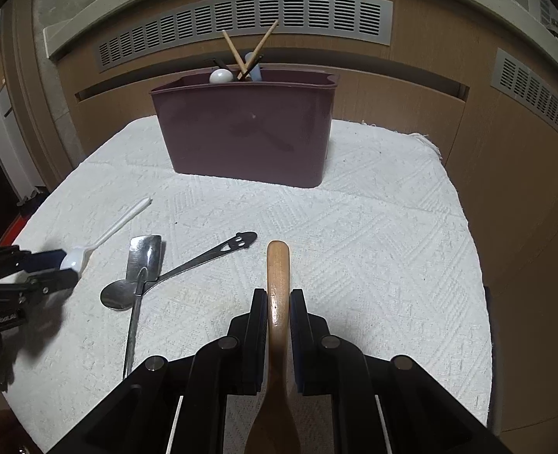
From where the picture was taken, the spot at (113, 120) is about 45 cm away.
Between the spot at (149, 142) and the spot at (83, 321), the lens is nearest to the spot at (83, 321).
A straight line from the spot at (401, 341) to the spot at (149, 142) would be 42 cm long.
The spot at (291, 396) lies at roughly 11 cm from the camera.
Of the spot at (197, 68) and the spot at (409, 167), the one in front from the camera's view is the spot at (409, 167).
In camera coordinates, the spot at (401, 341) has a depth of 13 cm.
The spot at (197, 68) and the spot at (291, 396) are 49 cm apart.
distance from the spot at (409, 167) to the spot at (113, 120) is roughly 64 cm
